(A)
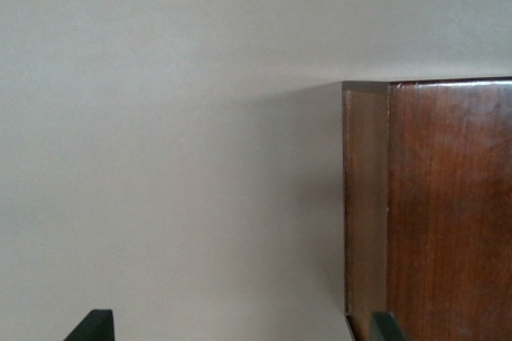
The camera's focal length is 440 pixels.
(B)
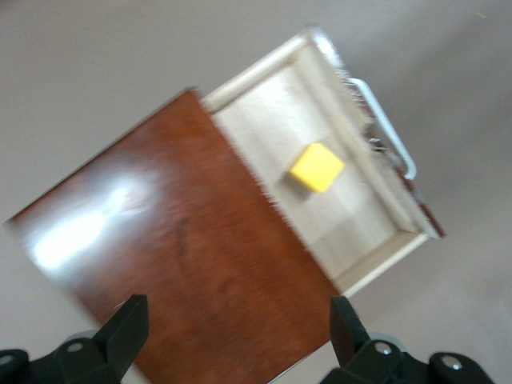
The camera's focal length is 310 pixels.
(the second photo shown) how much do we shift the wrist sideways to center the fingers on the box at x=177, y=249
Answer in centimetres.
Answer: left: 8.4
